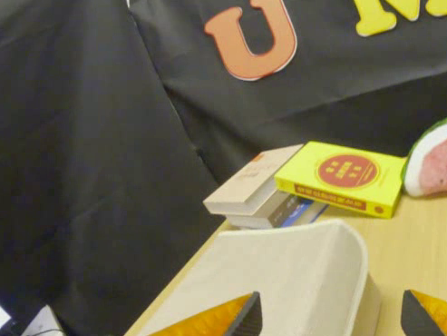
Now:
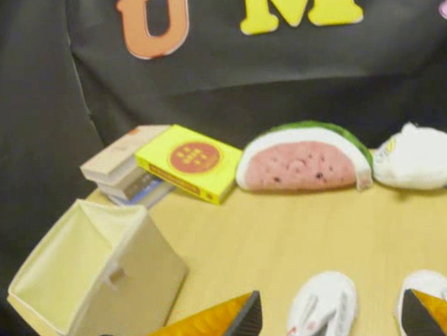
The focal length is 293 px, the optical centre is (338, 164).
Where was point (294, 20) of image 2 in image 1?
[412, 14]
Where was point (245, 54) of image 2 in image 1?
[366, 57]
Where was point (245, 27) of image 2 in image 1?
[361, 29]
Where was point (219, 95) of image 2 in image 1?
[351, 104]
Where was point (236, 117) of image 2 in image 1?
[374, 125]
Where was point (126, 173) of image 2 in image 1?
[265, 200]
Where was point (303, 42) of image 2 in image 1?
[426, 35]
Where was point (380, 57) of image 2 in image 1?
out of view
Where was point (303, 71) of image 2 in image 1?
[438, 65]
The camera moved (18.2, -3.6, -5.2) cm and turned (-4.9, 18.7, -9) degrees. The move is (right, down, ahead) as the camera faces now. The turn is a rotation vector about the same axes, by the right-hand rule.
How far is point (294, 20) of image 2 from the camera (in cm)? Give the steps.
Same point in image 1: (412, 14)
Lens distortion: too large to triangulate
Depth ≈ 71.7 cm
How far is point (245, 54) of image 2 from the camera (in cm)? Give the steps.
Same point in image 1: (366, 57)
Lens distortion: too large to triangulate
Depth ≈ 77.7 cm
